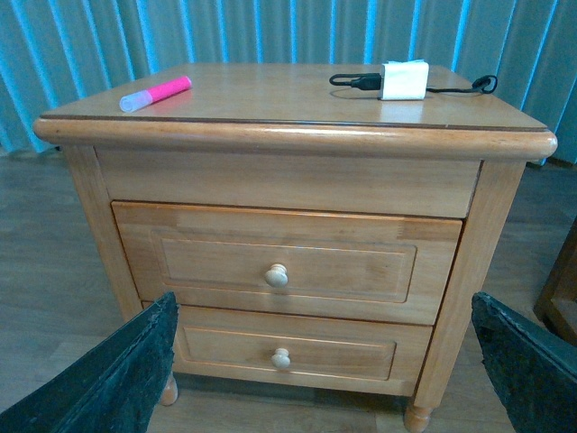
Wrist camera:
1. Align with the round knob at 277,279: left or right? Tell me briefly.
Left!
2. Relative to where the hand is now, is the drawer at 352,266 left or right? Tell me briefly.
Confirmed: right.
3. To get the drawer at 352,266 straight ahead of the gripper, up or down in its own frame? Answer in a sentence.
Shift down.
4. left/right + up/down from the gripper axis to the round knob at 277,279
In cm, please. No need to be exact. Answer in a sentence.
Shift 2 cm left and 18 cm down.
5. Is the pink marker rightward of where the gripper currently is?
no
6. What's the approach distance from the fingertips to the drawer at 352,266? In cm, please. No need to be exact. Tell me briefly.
Something like 24 cm.
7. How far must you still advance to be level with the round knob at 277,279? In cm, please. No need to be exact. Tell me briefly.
24 cm in the pointing direction.
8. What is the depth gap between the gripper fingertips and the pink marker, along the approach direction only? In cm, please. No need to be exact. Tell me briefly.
28 cm more.
